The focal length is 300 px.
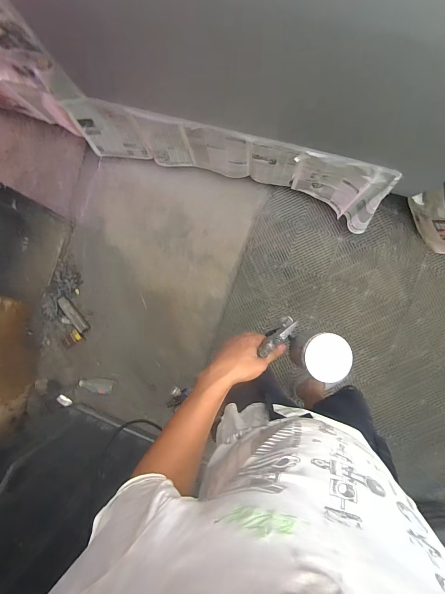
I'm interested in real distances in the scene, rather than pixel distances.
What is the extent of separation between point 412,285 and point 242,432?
1262 millimetres

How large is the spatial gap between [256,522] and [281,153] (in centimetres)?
112.0

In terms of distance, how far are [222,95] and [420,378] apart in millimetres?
1482

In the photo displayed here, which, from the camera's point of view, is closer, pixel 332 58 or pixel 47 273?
pixel 332 58

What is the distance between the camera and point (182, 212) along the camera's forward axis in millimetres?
1494

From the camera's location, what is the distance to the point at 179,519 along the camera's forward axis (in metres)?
0.266

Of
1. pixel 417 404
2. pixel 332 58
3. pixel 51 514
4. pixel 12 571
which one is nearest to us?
pixel 12 571

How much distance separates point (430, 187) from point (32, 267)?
164.5 cm

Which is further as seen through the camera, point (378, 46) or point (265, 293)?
point (265, 293)

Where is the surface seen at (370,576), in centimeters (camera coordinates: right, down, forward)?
(10.9, 20.7, 22.2)

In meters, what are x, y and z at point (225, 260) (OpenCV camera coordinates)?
(0.012, -0.181, 1.478)

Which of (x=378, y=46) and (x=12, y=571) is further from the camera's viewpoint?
(x=378, y=46)

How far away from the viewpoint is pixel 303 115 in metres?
1.122

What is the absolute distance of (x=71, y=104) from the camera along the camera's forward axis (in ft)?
3.616

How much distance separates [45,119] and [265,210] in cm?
104.1

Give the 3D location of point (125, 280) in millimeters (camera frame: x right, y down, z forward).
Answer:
(-494, -84, 1522)

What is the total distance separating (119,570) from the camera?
22.9 cm

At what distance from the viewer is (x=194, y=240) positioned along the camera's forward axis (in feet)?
4.937

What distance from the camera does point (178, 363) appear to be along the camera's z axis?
147.7cm

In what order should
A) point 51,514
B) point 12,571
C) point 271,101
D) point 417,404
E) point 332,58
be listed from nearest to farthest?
point 12,571, point 51,514, point 332,58, point 271,101, point 417,404

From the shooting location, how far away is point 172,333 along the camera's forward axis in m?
1.500

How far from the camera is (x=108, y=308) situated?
1525 millimetres

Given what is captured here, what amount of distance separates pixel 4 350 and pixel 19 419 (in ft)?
1.391
